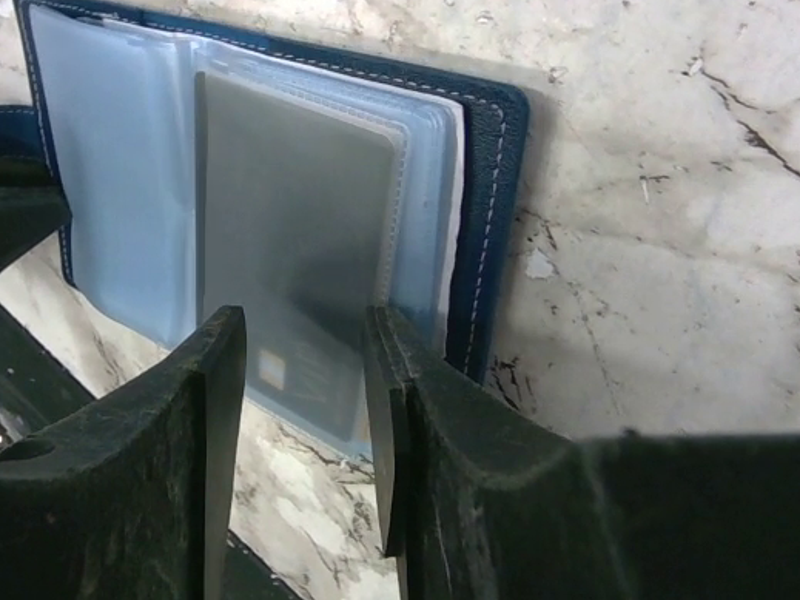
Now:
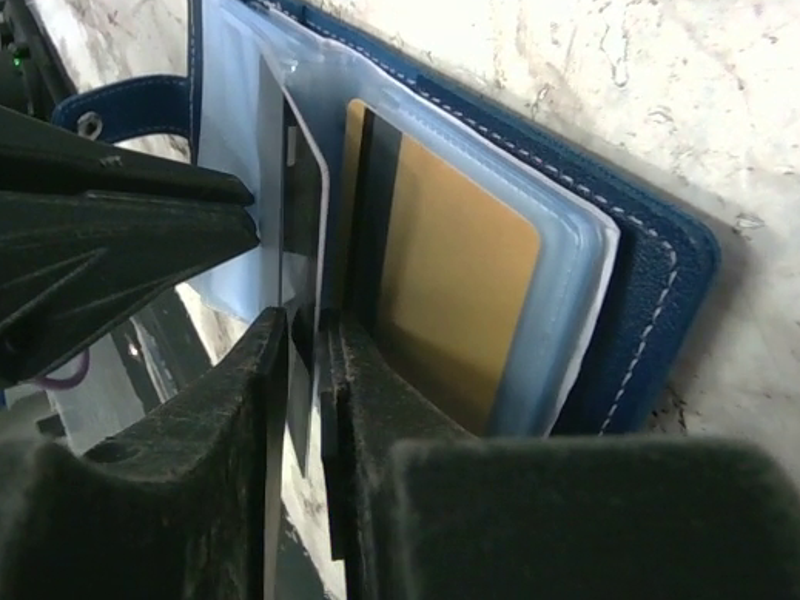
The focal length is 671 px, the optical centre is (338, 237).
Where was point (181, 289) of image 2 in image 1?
[51, 343]
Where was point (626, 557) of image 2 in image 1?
on the gripper
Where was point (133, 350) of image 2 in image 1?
out of view
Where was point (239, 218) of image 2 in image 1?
moved
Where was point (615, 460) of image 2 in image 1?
on the gripper
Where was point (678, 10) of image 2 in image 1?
out of view
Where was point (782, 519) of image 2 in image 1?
on the gripper
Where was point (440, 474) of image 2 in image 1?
on the gripper
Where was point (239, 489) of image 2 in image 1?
on the gripper
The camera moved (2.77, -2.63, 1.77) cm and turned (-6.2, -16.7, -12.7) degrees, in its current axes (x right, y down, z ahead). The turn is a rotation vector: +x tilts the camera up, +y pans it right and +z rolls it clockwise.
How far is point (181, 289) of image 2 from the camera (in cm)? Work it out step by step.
Match in image 1: (51, 343)
Lens distortion: small
Corrected for the turn = (51, 343) rotated by (6.2, 16.7, 12.7) degrees = (255, 225)
Parallax in x = 255 - 181 = 74 px
Pixels from centre = 255 - 338 = -83 px
Depth = (focal length * move right - pixels from centre * move ahead) / parallax = (671 * 2.77 - (-83) * 1.77) / 74 = (1858.67 - (-146.91)) / 74 = 2005.58 / 74 = 27.1 cm
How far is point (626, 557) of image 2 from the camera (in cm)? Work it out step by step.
Match in image 1: it moves with the camera, so can't triangulate
Estimated depth ~ 3.0 cm
